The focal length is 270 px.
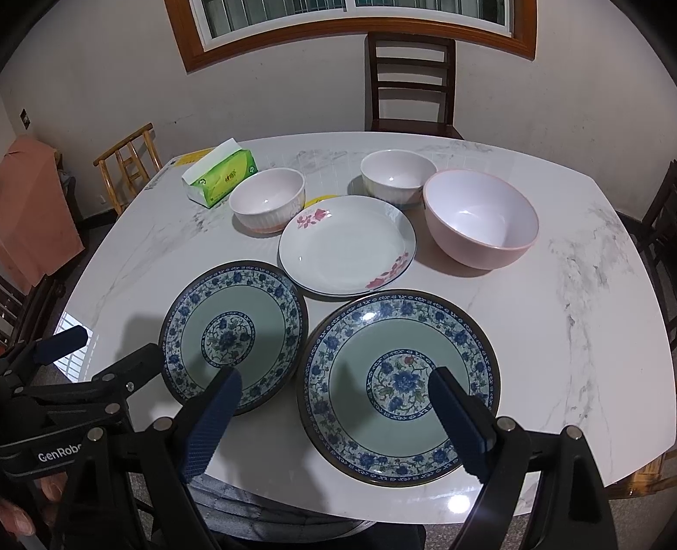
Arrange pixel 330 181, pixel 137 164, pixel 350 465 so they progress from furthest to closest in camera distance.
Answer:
1. pixel 137 164
2. pixel 330 181
3. pixel 350 465

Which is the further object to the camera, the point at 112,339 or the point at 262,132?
the point at 262,132

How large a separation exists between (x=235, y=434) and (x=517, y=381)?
308 mm

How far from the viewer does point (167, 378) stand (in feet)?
0.812

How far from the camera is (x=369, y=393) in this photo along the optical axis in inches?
9.39

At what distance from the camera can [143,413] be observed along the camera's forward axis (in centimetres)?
23.9

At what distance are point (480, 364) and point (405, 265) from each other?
138mm

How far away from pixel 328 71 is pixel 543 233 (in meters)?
1.023

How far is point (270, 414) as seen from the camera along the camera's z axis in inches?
9.35

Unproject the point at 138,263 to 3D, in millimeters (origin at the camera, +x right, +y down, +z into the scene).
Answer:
(-385, -31, 409)

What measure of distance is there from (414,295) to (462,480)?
20.3 centimetres

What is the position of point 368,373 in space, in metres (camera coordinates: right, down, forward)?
(0.030, 0.097, 0.251)

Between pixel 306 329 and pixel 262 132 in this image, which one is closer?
pixel 306 329

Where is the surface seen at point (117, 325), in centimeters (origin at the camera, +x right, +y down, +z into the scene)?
(-36.9, 7.7, 32.6)

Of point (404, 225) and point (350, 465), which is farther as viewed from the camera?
point (404, 225)

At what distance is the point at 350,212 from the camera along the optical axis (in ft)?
1.249

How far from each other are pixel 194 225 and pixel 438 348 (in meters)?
0.451

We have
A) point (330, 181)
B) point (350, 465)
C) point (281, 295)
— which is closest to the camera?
point (350, 465)

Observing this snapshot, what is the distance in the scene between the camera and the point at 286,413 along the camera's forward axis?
0.238 meters

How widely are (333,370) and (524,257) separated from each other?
31.0cm

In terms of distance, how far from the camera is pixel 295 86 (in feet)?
3.114

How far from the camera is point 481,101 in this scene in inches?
33.76

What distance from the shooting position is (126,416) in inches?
2.68
